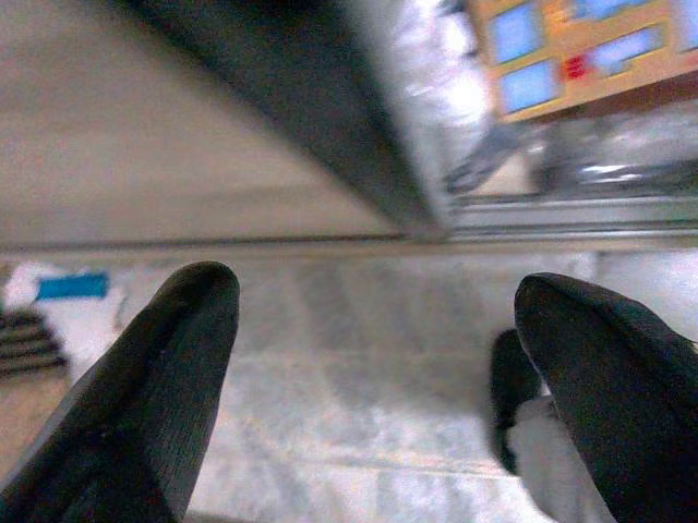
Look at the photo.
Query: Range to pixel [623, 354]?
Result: ~0.068 meters.
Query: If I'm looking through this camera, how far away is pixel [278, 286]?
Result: ~0.679 meters.
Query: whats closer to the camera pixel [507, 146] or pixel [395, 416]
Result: Pixel [507, 146].
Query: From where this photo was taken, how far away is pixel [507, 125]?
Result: ~0.297 meters.
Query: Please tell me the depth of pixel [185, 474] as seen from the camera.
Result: ~0.074 meters.
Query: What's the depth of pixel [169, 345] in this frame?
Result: ~0.067 meters.
